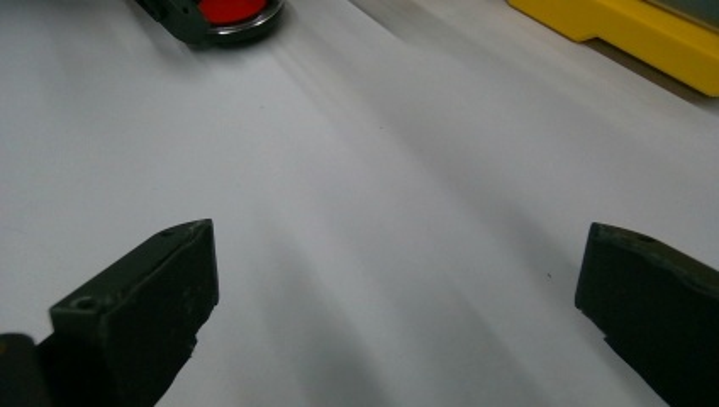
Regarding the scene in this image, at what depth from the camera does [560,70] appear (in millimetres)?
192

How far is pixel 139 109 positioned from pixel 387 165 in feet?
0.438

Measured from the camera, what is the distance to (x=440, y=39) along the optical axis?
210 mm

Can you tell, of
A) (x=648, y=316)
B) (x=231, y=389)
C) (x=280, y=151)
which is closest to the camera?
(x=648, y=316)

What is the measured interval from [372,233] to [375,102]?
0.240 feet

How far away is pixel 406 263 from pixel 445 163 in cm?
5.1

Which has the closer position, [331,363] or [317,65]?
[331,363]

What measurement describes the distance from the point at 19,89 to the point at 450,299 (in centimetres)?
25.3

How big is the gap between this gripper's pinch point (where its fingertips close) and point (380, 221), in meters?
0.037

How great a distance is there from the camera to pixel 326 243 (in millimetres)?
145

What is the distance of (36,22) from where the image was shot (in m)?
0.239

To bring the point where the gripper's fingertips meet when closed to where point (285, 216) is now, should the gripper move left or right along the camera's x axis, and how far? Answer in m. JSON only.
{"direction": "left", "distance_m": 0.039}

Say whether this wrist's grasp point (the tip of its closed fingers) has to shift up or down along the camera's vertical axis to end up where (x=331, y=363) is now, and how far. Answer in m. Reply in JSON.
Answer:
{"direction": "down", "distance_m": 0.047}

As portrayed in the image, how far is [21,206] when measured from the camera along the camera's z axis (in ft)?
0.531

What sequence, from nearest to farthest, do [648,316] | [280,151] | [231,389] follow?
[648,316] < [231,389] < [280,151]

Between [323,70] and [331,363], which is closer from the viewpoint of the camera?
[331,363]

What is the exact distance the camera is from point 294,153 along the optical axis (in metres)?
0.170

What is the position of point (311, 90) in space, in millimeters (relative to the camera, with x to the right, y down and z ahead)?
(-25, -58, 192)

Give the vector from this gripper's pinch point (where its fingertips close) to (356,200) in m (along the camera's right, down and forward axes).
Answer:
(-0.010, -0.007, 0.043)

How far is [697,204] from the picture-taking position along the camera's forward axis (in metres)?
0.147

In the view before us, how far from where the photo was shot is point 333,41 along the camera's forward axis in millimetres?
213

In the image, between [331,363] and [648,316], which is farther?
[331,363]

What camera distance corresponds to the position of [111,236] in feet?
0.496

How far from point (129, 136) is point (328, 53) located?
0.112m

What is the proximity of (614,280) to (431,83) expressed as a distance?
137mm

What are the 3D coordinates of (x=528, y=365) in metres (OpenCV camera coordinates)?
(0.055, 0.053, 0.119)

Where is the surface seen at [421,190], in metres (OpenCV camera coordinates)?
(0.026, -0.005, 0.156)
